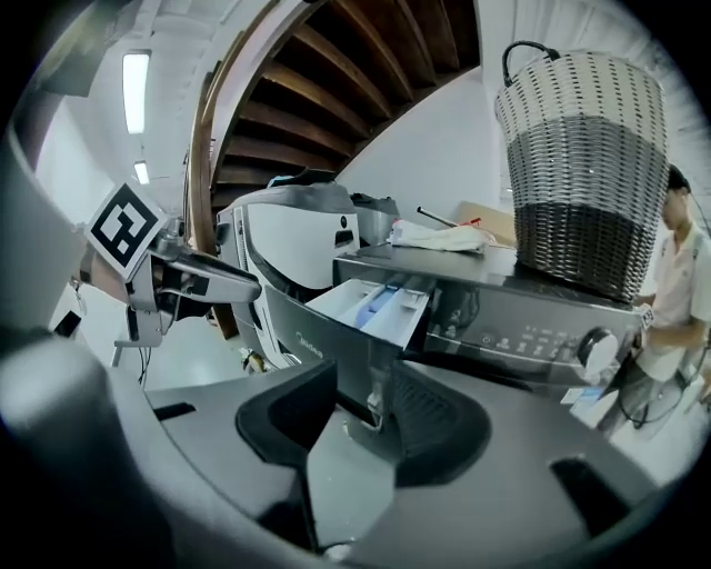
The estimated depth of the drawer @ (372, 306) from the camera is 10.2 inches.
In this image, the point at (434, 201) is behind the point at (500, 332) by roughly 47.8 inches.
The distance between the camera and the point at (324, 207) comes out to 23.5 inches.
